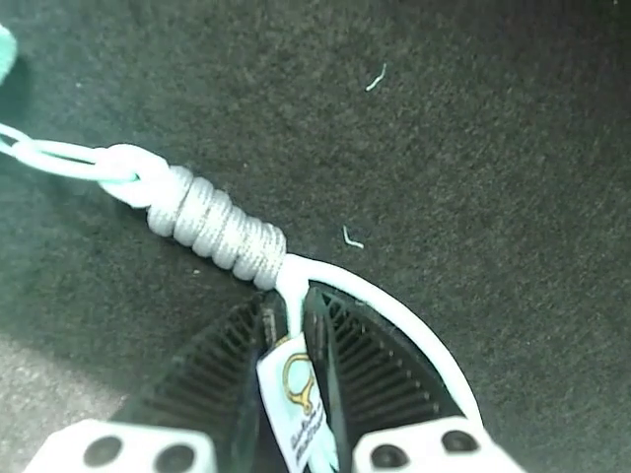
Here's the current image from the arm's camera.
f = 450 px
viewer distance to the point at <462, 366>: 0.141 meters
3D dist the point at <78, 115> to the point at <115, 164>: 0.016 meters
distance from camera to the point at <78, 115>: 0.112 meters
